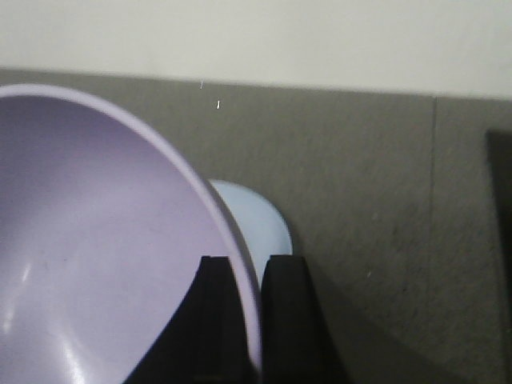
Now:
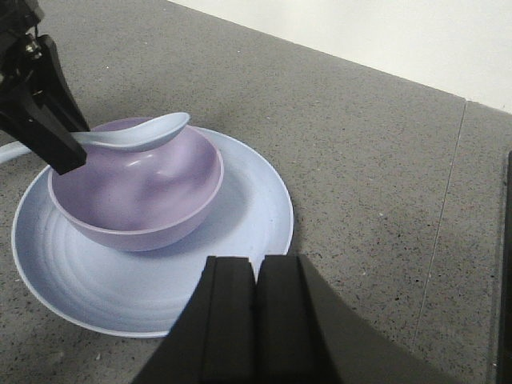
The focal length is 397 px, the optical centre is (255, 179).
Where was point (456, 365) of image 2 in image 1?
[472, 338]
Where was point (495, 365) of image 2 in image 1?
[509, 330]
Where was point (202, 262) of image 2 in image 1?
hidden
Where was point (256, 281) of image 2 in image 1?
on the gripper
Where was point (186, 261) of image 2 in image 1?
hidden
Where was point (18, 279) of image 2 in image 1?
hidden
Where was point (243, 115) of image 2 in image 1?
[232, 159]
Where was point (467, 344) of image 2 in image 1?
[478, 316]
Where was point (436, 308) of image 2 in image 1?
[442, 290]
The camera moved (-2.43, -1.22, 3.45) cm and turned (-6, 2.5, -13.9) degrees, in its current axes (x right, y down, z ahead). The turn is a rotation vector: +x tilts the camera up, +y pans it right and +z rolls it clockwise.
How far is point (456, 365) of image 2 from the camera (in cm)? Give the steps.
Match in image 1: (472, 338)
Lens distortion: small
Without the rotation = (472, 338) rotated by (6, -2.5, 13.9) degrees = (405, 331)
Disparity in x = 405 - 456 = -51 px
Pixels from centre = 405 - 255 = 150 px
Depth = (focal length * move right - pixels from centre * move ahead) / disparity = (397 * (-2.43) - 150 * 3.45) / (-51) = (-964.71 - 517.5) / (-51) = -1482.21 / (-51) = 29.1 cm
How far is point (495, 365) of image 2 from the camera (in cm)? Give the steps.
Match in image 1: (509, 330)
Lens distortion: small
Without the rotation = (509, 330) rotated by (6, -2.5, 13.9) degrees = (440, 332)
Disparity in x = 440 - 495 = -55 px
Pixels from centre = 440 - 255 = 185 px
Depth = (focal length * move right - pixels from centre * move ahead) / disparity = (397 * (-2.43) - 185 * 3.45) / (-55) = (-964.71 - 638.25) / (-55) = -1602.96 / (-55) = 29.1 cm
